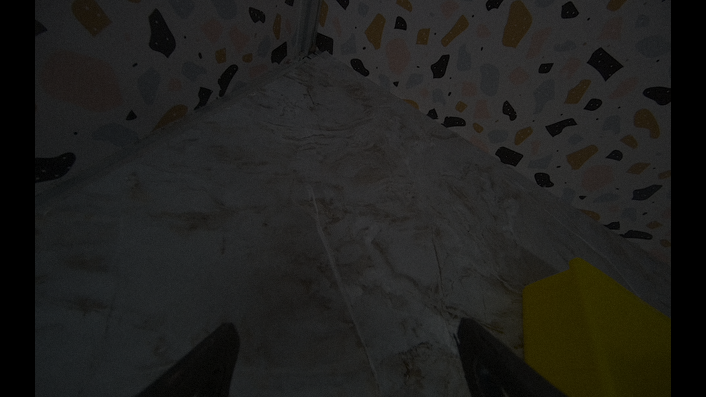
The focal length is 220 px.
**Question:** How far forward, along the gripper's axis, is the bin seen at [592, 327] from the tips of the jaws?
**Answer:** The bin seen at [592, 327]: 0.068 meters.

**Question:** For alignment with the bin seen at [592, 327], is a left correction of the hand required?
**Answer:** Nope.

